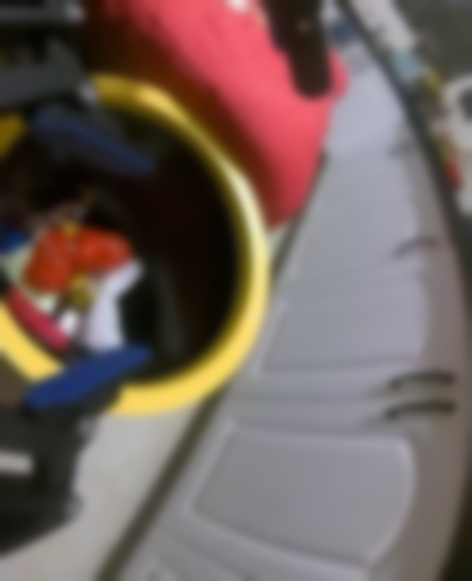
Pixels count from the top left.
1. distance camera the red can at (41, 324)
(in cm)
That's 28.7 cm.
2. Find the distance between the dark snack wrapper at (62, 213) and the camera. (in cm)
About 33.2 cm.
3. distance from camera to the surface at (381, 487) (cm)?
Approximately 36.2 cm.
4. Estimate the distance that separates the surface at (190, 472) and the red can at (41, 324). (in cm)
Estimated: 52.1 cm.
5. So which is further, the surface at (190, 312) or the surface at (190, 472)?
The surface at (190, 472) lies farther out.
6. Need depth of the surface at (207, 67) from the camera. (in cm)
21.9 cm from the camera.
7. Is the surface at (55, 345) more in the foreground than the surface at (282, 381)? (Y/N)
Y.
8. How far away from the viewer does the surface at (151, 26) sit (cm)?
The depth is 18.6 cm.
